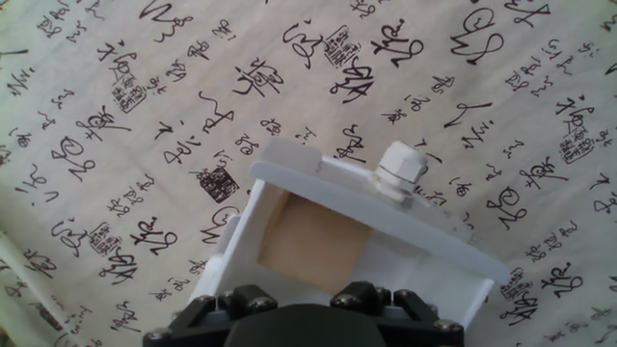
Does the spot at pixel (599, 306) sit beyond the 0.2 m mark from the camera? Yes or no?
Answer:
yes
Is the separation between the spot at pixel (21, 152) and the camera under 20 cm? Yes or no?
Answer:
no
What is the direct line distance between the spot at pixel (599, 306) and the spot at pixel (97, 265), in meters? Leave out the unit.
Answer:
0.516
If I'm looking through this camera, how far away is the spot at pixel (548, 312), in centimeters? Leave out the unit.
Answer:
45.4
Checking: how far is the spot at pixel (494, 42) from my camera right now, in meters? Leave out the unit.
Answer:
0.389
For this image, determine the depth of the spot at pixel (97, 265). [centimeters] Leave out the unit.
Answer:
44.1
